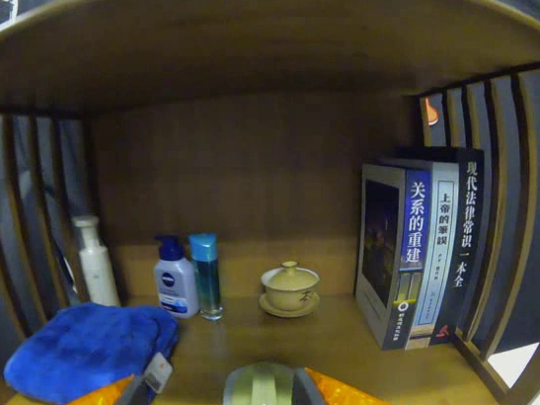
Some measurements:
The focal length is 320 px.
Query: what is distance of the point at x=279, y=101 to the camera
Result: 491 millimeters.
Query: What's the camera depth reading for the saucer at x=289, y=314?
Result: 440 millimeters.
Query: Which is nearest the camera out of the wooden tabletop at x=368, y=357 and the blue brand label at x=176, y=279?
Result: The wooden tabletop.
